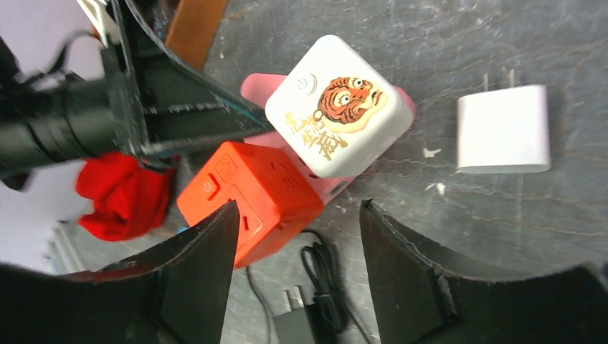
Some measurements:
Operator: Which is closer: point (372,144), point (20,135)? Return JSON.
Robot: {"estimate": "point (372,144)"}
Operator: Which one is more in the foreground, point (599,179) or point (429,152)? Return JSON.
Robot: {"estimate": "point (599,179)"}
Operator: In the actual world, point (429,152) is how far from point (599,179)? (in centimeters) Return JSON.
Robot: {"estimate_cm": 8.5}
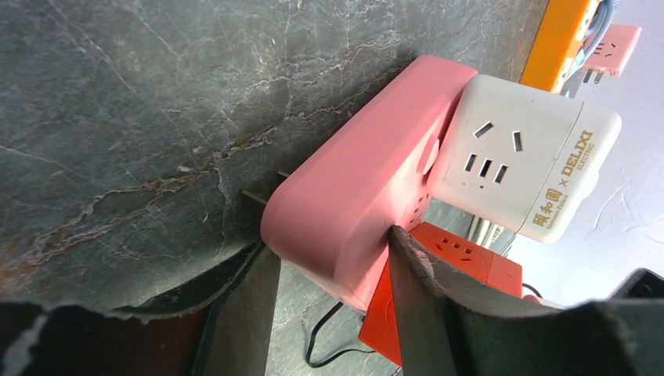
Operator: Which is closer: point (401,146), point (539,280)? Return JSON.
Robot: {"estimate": "point (401,146)"}
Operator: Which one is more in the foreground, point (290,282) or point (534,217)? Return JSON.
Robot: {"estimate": "point (534,217)"}
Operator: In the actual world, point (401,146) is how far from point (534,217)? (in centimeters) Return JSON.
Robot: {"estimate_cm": 6.1}
